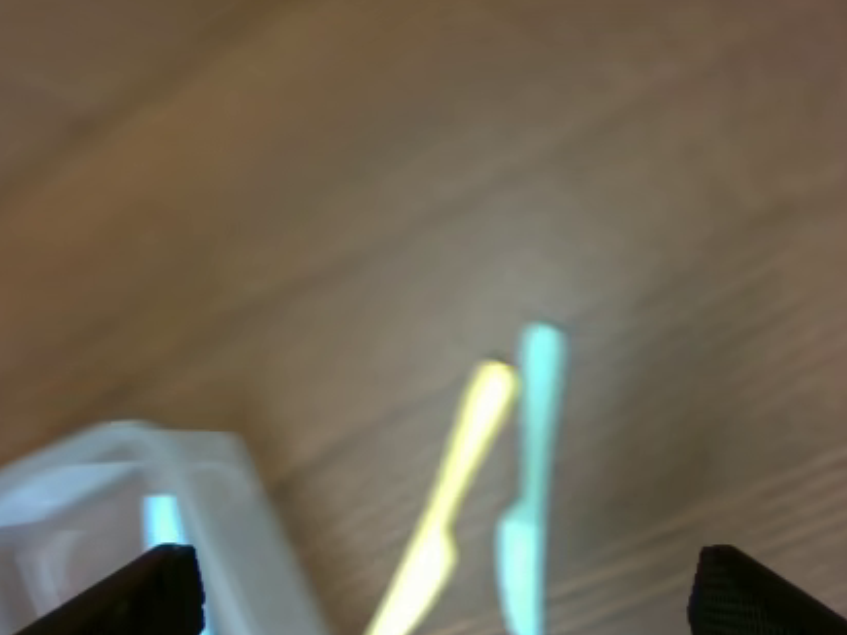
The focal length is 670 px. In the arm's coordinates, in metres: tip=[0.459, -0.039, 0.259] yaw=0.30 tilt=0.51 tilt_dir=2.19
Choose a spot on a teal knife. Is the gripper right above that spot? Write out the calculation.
Teal knife: pixel (531, 483)
Where the gripper would land: (523, 431)
Offset right in the image ~ 0.005 m
Offset up in the image ~ -0.028 m
Image right, in the arm's axes = (cos(yaw), sin(yaw)) = (cos(0.30), sin(0.30)) = (0.955, 0.296)
Image up, in the arm's axes = (-sin(yaw), cos(yaw)) = (-0.296, 0.955)
Move = offset right * image right + offset up * image up = 0.005 * (0.955, 0.296) + (-0.028) * (-0.296, 0.955) = (0.013, -0.025) m
New position = tip + move = (0.459, -0.039) + (0.013, -0.025) = (0.472, -0.064) m
Distance to move = sqrt(0.013**2 + (-0.025)**2) = 0.028 m
Lined up (within 0.02 m)? 0.028 >= 0.02, so no
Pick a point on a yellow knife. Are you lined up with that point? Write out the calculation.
Yellow knife: pixel (445, 510)
Where the gripper would land: (523, 431)
Offset right in the image ~ -0.042 m
Offset up in the image ~ -0.044 m
Image right, in the arm's axes = (cos(yaw), sin(yaw)) = (cos(0.30), sin(0.30)) = (0.955, 0.296)
Image up, in the arm's axes = (-sin(yaw), cos(yaw)) = (-0.296, 0.955)
Move = offset right * image right + offset up * image up = -0.042 * (0.955, 0.296) + (-0.044) * (-0.296, 0.955) = (-0.027, -0.054) m
New position = tip + move = (0.459, -0.039) + (-0.027, -0.054) = (0.432, -0.093) m
Distance to move = sqrt((-0.027)**2 + (-0.054)**2) = 0.060 m
Lined up (within 0.02 m)? 0.060 >= 0.02, so no
